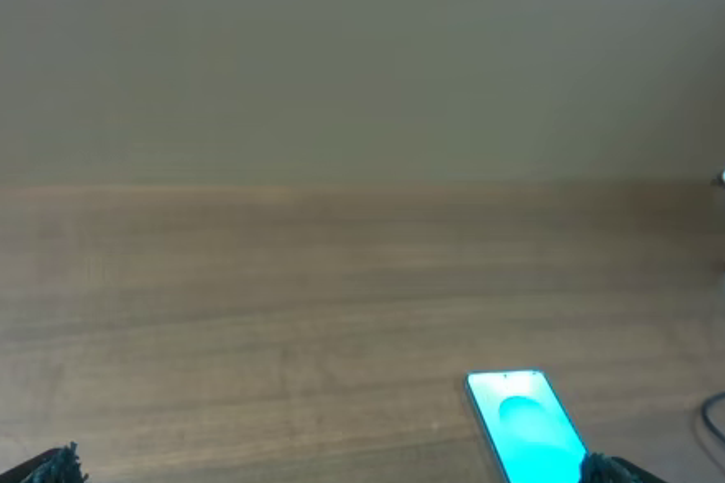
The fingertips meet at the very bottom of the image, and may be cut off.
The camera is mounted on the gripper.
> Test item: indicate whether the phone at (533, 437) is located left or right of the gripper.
Right.
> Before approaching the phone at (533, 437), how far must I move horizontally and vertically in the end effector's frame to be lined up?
Right 139 millimetres, down 193 millimetres.
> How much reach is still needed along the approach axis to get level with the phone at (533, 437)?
231 millimetres.
